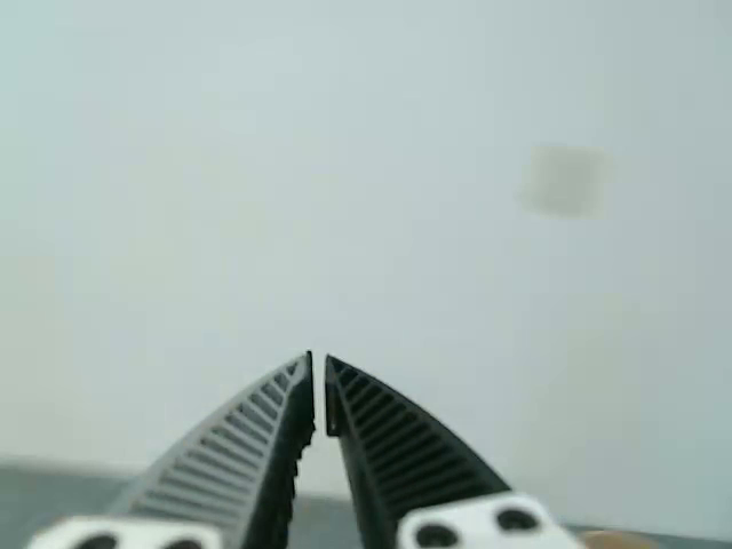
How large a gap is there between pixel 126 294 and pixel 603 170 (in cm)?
45.5

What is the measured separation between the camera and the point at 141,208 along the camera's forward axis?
18.56 inches

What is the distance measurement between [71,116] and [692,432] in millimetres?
678

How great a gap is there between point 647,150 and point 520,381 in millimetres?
247

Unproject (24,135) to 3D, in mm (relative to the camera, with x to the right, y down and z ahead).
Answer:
(-293, -123, 445)

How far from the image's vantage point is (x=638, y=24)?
0.401 meters

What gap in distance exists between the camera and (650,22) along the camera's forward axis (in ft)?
1.317

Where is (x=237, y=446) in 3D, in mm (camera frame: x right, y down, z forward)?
(-22, 29, 91)

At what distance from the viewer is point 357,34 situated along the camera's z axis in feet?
1.338

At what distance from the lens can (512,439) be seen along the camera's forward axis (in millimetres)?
560

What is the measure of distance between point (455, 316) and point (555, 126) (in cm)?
19.3

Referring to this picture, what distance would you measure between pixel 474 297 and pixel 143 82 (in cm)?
34.6

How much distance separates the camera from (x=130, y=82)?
425mm

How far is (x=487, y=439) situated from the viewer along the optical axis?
1.841ft

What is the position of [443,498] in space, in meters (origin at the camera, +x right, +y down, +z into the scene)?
(0.012, 0.034, 0.081)

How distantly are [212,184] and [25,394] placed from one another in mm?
316

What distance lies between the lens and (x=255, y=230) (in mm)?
478

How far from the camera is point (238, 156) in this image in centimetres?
44.9
